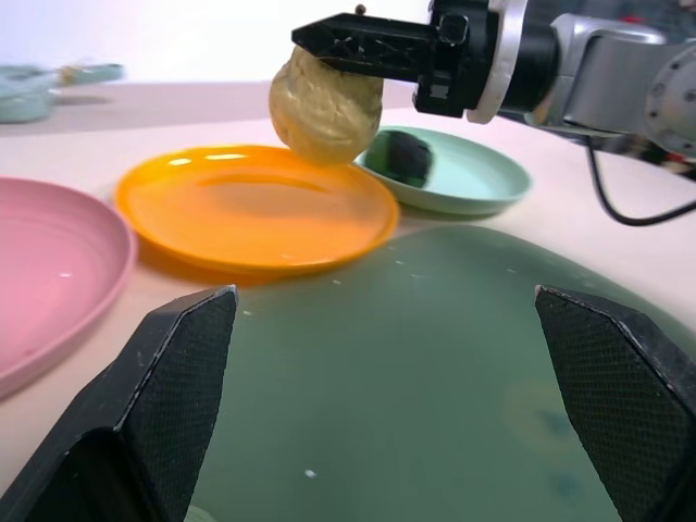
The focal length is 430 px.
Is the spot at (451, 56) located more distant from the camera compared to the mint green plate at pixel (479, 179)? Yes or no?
no
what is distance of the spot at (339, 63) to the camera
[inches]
9.2
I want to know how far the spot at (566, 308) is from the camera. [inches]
3.5
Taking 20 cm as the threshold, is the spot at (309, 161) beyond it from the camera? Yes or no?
yes
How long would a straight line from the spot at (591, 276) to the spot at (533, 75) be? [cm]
16.3
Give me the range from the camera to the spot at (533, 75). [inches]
9.1
